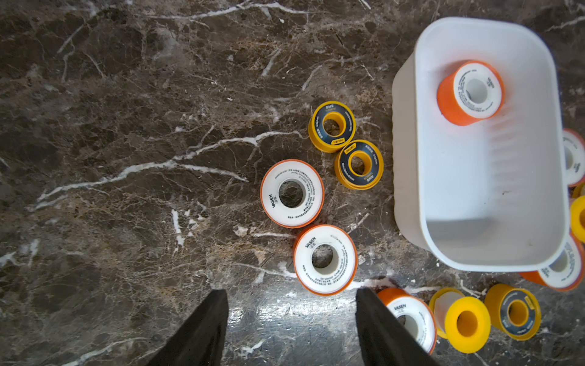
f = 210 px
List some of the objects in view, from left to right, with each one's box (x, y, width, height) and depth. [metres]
orange white tape roll: [260, 159, 64, 69], 0.232 m
orange white tape roll: [293, 224, 65, 72], 0.226 m
yellow white tape spool: [308, 101, 48, 52], 0.248 m
yellow black tape roll: [334, 140, 50, 50], 0.247 m
orange white tape roll: [378, 288, 59, 66], 0.230 m
white plastic bin: [392, 18, 177, 254], 0.267 m
yellow white tape spool: [429, 288, 62, 65], 0.244 m
orange white tape roll: [437, 61, 67, 65], 0.262 m
yellow white tape spool: [484, 284, 57, 57], 0.254 m

